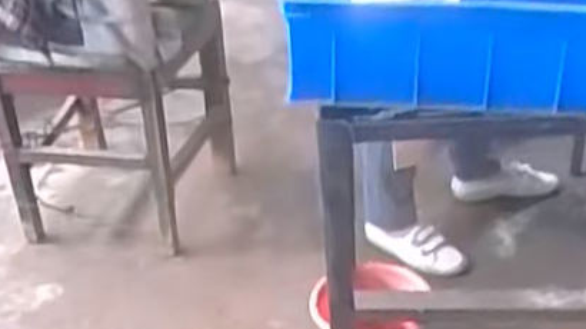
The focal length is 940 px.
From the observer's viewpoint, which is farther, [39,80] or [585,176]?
[585,176]

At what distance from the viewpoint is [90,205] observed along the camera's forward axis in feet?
8.549

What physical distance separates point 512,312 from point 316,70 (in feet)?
2.114

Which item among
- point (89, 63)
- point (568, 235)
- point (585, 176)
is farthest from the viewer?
point (585, 176)

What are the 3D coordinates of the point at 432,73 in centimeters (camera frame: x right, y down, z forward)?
(17.4, -11.3, 117.5)

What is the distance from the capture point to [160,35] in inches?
76.83

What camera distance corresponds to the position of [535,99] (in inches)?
45.28

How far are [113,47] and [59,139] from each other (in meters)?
0.598

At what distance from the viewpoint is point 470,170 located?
2.196 m

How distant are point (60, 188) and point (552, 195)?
1302 mm

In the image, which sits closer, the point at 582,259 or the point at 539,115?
the point at 539,115

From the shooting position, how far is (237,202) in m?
2.428

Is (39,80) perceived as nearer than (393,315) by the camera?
No

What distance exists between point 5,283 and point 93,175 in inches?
18.82

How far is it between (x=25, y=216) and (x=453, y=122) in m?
1.354

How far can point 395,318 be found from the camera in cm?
158.0

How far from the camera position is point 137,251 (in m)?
2.196

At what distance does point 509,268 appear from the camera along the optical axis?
6.881 feet

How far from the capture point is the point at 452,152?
7.152 ft

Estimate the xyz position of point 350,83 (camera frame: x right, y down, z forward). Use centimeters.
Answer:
(7.5, -10.4, 121.9)

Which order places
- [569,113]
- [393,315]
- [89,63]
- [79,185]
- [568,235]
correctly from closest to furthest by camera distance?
[569,113], [393,315], [89,63], [568,235], [79,185]

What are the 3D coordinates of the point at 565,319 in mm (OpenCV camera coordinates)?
(471, 268, 1608)

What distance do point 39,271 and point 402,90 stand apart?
4.226 ft
